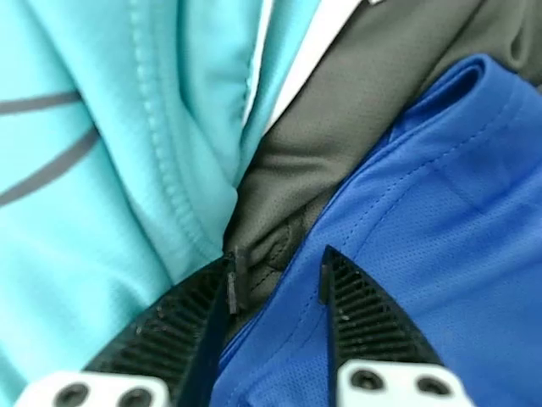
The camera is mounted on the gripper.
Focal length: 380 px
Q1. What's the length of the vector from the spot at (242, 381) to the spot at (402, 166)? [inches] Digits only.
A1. 4

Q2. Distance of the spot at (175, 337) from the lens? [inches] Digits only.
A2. 3

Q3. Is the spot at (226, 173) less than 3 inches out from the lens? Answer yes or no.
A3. No

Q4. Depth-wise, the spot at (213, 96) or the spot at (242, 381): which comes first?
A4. spot at (213, 96)

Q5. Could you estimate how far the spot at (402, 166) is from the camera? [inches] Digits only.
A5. 5

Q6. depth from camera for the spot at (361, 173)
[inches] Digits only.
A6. 5

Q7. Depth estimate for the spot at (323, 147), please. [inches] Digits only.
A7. 5

